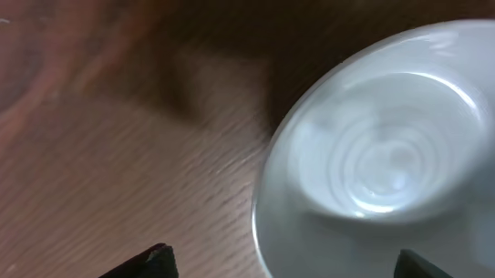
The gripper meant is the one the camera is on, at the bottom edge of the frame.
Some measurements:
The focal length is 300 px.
### Quick one: fingertip distance to the pale grey bowl at [392, 173]? [meters] Just the number.
0.074

